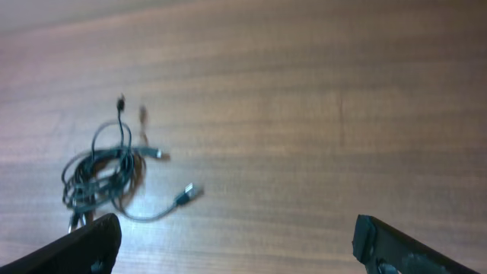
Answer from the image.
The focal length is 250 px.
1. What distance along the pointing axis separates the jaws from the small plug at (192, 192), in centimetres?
Around 19.2 centimetres forward.
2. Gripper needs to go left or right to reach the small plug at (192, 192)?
Looks like left.
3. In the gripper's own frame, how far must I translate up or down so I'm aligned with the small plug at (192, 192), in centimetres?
Shift 13.1 centimetres down.
